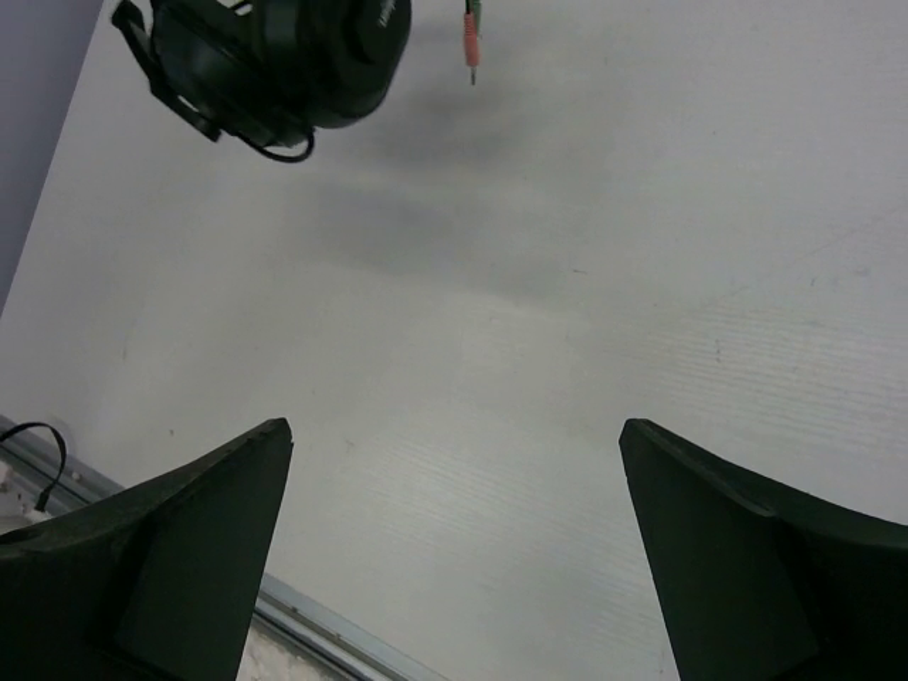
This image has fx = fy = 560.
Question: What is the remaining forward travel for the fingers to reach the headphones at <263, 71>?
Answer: 18.1 cm in the pointing direction.

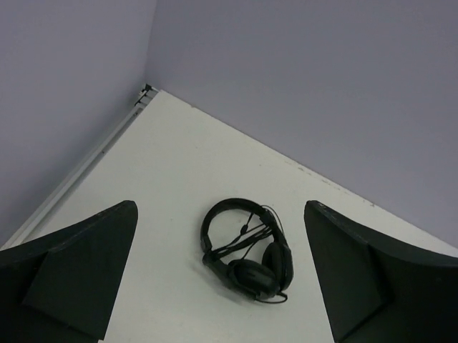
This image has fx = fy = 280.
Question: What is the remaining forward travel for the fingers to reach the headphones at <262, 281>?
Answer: 7.4 cm in the pointing direction.

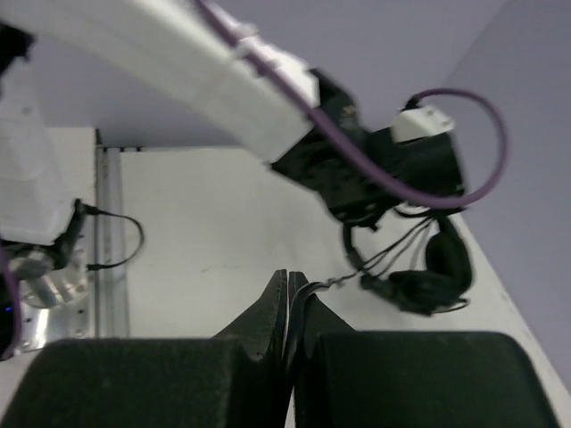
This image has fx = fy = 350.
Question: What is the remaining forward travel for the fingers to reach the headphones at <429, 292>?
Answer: 14.2 cm in the pointing direction.

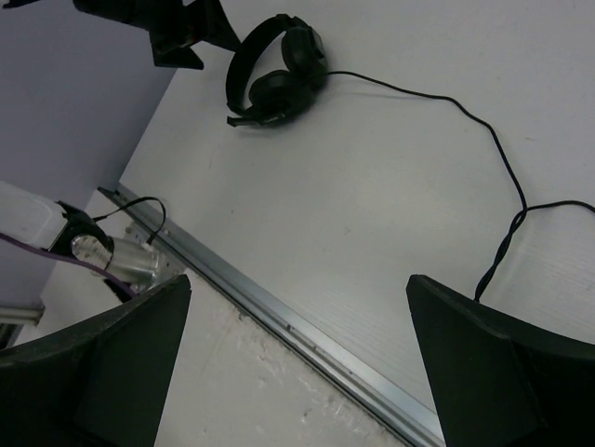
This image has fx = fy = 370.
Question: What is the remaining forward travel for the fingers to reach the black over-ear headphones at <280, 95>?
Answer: 37.9 cm in the pointing direction.

